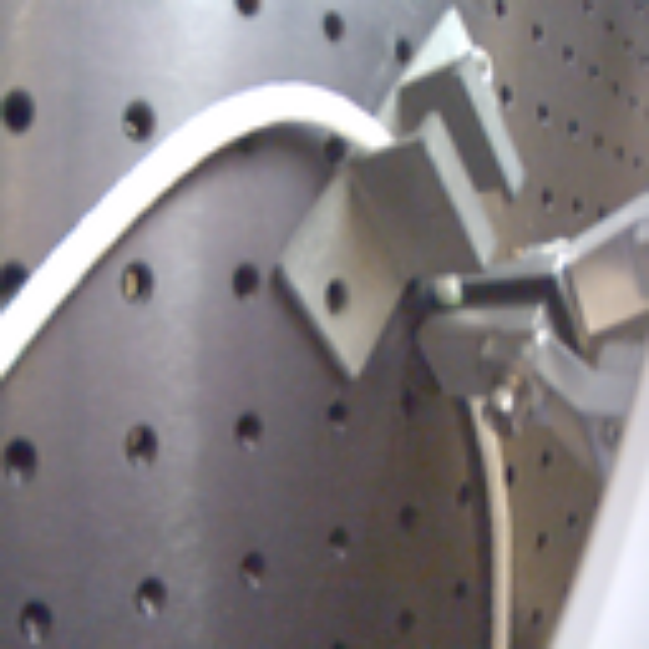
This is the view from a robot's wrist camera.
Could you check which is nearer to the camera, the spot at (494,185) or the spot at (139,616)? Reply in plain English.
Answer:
The spot at (139,616) is closer to the camera.
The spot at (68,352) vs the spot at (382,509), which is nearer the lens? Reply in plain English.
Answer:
The spot at (68,352), I think.
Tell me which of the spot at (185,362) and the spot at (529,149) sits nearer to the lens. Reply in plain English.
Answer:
That would be the spot at (185,362).
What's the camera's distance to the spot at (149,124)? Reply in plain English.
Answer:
Roughly 0.110 meters.
